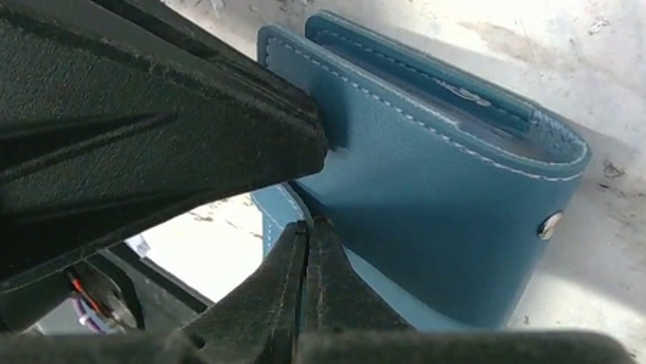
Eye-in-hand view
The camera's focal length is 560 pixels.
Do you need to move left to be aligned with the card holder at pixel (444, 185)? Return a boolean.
False
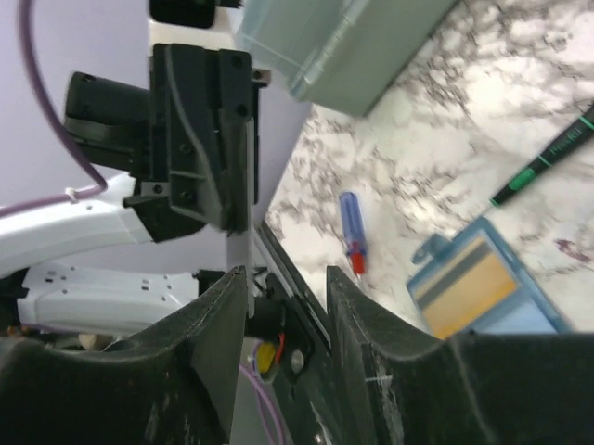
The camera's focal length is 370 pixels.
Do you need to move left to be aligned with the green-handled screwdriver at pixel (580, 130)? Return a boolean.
False
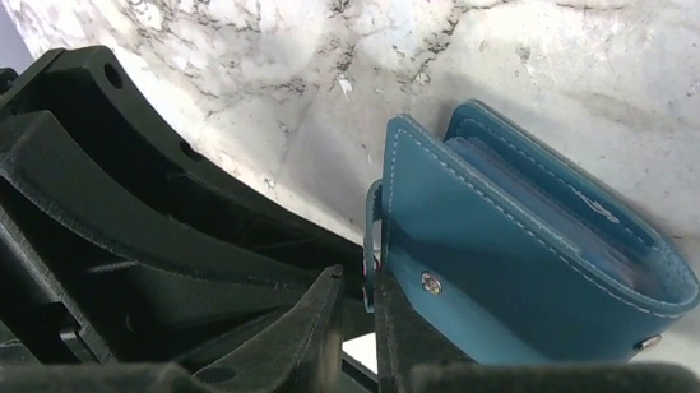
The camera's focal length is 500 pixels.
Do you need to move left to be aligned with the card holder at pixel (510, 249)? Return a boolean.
False
